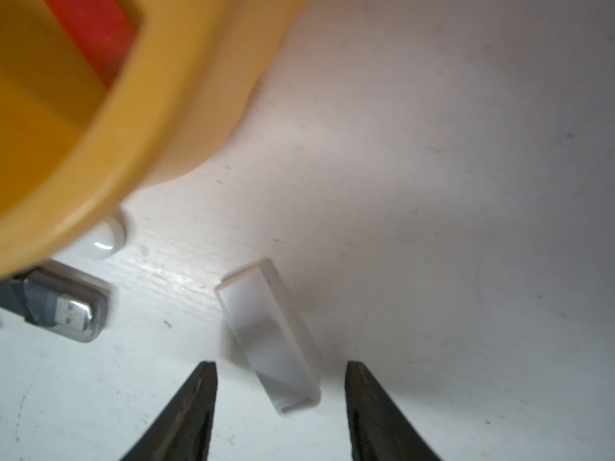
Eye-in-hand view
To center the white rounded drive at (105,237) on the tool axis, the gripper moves 63 mm left and 43 mm up.
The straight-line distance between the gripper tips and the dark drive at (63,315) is 83 mm.
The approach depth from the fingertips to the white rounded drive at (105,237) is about 22 mm.
